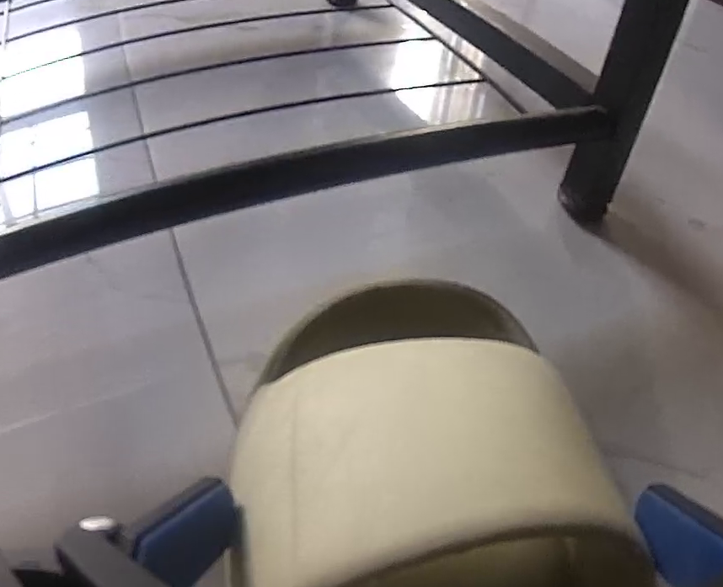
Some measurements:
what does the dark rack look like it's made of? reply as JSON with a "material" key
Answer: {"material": "metal"}
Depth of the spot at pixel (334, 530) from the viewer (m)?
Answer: Around 0.105 m.
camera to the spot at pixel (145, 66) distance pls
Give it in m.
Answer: It's about 0.379 m away.
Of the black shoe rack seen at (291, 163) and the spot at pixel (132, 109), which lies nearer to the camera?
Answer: The closer one is the black shoe rack seen at (291, 163).
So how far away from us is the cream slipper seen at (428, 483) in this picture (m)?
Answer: I'd say 0.106 m.
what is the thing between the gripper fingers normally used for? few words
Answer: wearing on the foot
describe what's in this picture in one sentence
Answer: A pale yellow-cream slide slipper sits between two blue-padded gripper fingers, with a dark wire rack standing ahead of it on a shiny light tiled floor.
